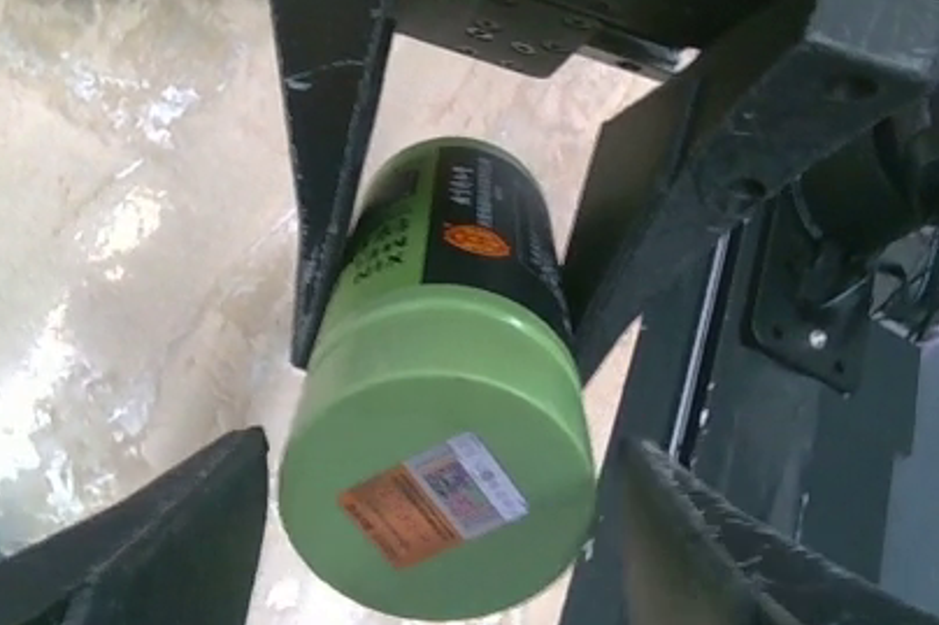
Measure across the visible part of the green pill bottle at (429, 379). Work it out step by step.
Physical size ≈ 4.5 cm
Edges: (305, 379), (579, 379)
Size in pixels = 579 - 305 = 274 px
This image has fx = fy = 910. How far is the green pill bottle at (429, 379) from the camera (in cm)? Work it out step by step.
Distance from the camera = focal length × physical size / size in pixels = 910 × 4.5 / 274 = 14.9 cm
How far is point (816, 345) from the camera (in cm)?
45.0
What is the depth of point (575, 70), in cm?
45.7
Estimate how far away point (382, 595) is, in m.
0.149
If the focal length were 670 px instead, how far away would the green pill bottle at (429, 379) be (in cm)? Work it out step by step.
Distance from the camera = focal length × physical size / size in pixels = 670 × 4.5 / 274 = 11.0 cm
